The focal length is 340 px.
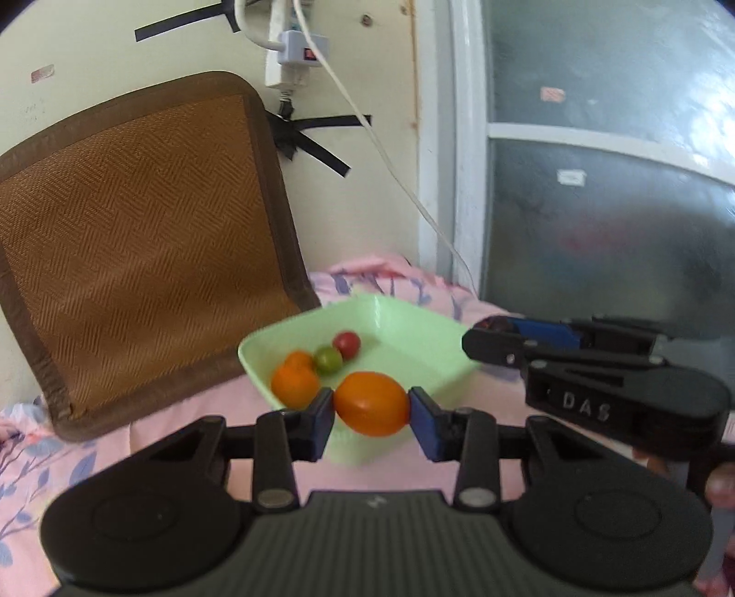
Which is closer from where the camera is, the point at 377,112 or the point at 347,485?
the point at 347,485

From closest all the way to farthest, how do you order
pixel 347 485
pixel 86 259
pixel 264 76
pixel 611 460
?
pixel 611 460 → pixel 347 485 → pixel 86 259 → pixel 264 76

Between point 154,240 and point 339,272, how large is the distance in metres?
0.270

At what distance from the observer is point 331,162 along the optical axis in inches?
17.81

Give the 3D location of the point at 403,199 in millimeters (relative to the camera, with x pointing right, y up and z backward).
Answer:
(48, 199, -566)

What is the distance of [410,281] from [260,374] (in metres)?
0.305

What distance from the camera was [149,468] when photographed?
0.059m

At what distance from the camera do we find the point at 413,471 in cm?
22.5

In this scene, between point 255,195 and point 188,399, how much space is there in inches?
9.60

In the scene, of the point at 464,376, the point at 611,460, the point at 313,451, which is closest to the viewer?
the point at 611,460

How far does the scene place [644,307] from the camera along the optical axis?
0.358m

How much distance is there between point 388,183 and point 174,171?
33.9cm

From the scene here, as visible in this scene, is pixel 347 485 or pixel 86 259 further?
pixel 86 259

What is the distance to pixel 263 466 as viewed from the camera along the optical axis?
0.070 metres

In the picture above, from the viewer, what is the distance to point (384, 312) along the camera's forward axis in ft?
1.212

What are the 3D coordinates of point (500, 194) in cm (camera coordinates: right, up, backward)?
(19.3, 18.8, -48.1)

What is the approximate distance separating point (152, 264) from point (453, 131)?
493mm

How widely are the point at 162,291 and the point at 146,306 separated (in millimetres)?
27

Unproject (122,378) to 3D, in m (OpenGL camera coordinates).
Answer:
(-0.290, -0.072, -0.310)

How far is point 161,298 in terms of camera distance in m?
0.338

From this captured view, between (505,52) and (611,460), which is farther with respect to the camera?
(505,52)

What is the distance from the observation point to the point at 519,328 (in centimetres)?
19.6

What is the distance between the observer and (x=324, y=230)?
19.10 inches
